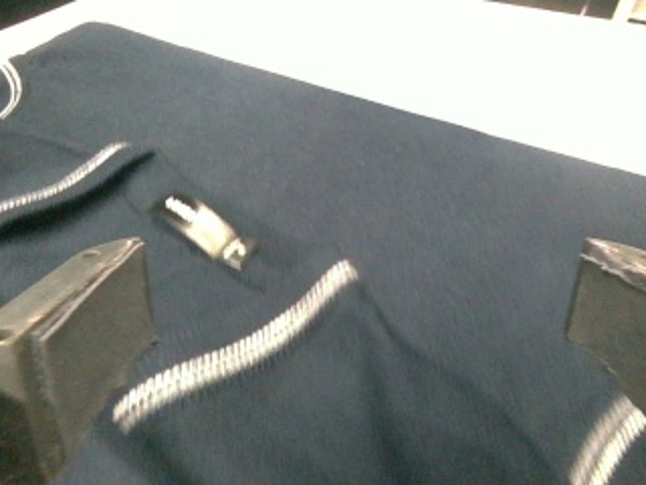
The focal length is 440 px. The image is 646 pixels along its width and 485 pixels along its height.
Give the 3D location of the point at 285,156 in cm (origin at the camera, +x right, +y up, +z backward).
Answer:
(-2.1, 4.8, -24.8)

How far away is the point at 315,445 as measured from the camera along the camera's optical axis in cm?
14.3

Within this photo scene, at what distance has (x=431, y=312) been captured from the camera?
0.570 feet

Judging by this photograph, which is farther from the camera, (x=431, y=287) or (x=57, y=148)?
(x=57, y=148)

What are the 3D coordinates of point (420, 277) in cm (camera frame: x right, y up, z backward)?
(4.1, -1.5, -18.5)

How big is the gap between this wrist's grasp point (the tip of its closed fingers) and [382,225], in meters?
0.10

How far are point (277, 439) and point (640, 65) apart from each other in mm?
343

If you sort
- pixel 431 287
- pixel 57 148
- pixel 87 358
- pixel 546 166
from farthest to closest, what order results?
pixel 57 148, pixel 546 166, pixel 431 287, pixel 87 358

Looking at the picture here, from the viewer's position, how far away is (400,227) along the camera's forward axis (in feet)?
0.67

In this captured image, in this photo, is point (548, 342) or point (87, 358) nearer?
point (87, 358)

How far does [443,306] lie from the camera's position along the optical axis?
0.17 m

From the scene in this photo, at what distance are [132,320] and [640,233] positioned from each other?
0.21 meters

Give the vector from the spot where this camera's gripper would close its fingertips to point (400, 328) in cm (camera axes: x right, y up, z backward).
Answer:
(2.1, -2.7, -5.7)

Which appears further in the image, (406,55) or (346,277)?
(406,55)

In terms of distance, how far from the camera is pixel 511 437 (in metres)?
0.14

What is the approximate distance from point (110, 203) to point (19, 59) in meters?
0.20

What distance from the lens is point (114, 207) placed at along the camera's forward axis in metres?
0.23

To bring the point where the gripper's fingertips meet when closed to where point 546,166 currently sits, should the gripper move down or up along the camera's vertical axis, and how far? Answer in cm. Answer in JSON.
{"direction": "up", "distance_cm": 4.5}

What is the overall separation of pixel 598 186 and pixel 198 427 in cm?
21.0

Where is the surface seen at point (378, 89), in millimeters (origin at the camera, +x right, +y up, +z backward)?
(39, 107, -306)

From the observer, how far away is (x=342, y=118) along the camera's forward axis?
0.26 meters

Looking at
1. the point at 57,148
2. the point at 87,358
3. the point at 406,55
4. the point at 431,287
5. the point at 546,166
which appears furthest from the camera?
the point at 406,55

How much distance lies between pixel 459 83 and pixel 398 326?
8.13 inches

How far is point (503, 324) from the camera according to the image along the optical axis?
0.548 ft

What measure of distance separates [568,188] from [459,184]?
5.2cm

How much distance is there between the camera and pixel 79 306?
0.227 feet

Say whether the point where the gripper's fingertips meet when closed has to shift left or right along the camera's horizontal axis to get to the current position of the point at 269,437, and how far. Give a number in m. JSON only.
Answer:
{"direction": "left", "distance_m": 0.026}
